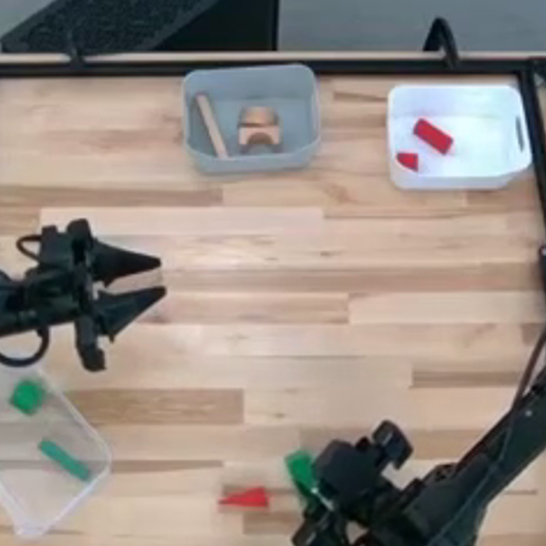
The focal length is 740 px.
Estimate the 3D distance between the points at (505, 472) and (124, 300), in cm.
40.6
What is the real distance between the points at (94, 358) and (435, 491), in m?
0.35
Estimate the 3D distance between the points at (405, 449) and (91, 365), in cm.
39.4
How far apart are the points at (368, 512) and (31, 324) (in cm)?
41.4
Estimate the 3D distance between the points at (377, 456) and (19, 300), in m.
0.45
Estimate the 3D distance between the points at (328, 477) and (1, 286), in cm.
40.4
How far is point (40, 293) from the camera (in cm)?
77.7
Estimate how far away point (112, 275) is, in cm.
84.8
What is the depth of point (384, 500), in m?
0.79
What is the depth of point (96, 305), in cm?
77.4
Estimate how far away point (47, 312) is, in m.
0.79
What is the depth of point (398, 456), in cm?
87.6
